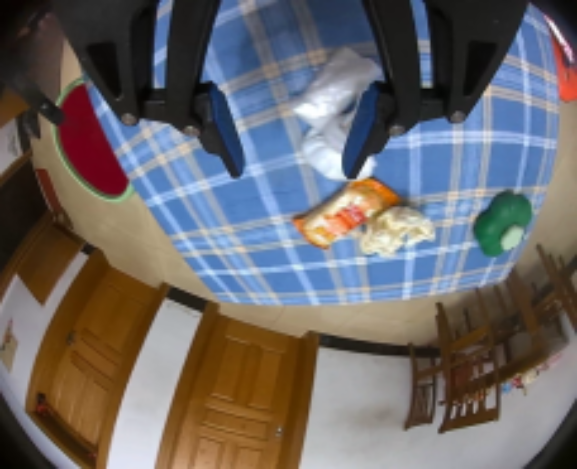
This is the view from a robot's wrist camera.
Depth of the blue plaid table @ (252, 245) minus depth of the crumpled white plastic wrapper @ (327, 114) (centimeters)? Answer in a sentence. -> My estimate is 14cm.
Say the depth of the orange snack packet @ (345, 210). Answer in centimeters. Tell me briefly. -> Somewhere near 20cm.
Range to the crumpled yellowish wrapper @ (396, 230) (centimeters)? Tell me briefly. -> 19cm or so.
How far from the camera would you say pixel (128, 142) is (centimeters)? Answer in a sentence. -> The depth is 20cm.
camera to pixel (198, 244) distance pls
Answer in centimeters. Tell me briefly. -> 31cm from the camera.
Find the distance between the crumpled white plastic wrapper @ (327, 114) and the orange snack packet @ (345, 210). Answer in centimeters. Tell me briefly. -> Straight line: 9cm.
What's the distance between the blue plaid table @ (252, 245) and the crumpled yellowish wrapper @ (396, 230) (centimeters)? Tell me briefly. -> approx 18cm
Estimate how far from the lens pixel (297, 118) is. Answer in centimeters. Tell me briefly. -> 17cm from the camera.
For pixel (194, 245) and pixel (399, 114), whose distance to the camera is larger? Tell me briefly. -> Pixel (194, 245), by depth.
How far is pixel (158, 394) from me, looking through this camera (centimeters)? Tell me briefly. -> Close to 102cm.
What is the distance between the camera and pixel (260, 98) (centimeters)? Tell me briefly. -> 16cm.
